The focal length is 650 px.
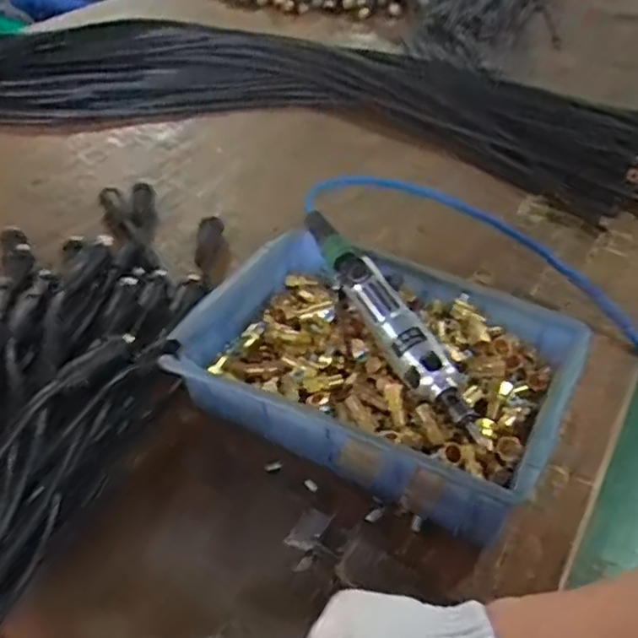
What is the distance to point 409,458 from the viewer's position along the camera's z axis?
18.03 inches

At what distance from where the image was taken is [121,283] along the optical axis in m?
0.620

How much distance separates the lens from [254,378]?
1.826 ft

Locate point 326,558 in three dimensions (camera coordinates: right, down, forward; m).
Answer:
(0.005, 0.168, 0.459)

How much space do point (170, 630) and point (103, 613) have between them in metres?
0.049

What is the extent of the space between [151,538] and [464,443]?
0.243 m

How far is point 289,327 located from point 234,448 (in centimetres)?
11.6

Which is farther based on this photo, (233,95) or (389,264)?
(233,95)

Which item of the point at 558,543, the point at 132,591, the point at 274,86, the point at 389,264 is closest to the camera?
the point at 132,591

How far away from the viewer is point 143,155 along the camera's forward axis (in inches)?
36.25

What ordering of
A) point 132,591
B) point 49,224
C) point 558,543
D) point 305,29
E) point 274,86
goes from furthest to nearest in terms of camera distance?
point 305,29 → point 274,86 → point 49,224 → point 558,543 → point 132,591

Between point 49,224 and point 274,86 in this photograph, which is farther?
point 274,86

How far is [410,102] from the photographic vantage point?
40.23 inches

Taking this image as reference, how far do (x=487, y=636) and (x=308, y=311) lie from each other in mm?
328

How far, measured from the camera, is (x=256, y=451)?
54.2 cm

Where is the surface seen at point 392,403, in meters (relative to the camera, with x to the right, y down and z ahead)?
(0.058, 0.066, 0.510)

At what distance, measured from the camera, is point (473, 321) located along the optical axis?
1.912 ft

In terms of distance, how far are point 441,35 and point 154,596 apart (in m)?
1.218

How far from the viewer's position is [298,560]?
18.11 inches

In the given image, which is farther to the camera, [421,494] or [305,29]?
[305,29]

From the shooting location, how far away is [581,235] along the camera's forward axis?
79.3 centimetres

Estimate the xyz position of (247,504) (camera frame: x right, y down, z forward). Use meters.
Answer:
(-0.055, 0.143, 0.505)

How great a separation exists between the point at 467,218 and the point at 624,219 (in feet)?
0.689
